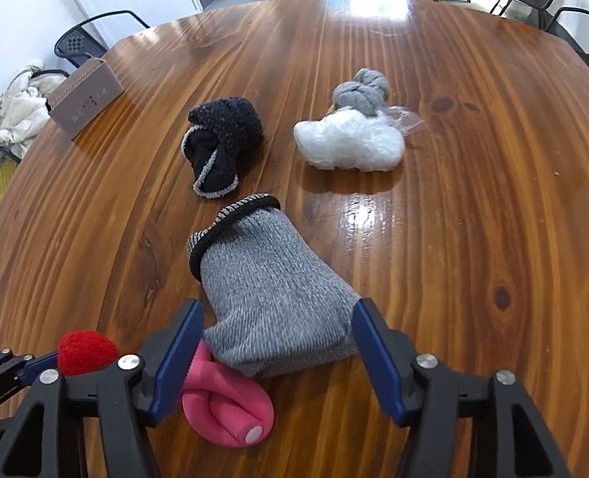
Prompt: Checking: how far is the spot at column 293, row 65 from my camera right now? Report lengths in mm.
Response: ~274mm

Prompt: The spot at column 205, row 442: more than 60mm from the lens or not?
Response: Yes

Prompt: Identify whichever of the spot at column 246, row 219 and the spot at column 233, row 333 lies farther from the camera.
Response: The spot at column 246, row 219

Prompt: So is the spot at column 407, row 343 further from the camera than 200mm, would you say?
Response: No

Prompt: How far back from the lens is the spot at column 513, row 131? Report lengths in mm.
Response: ~196mm

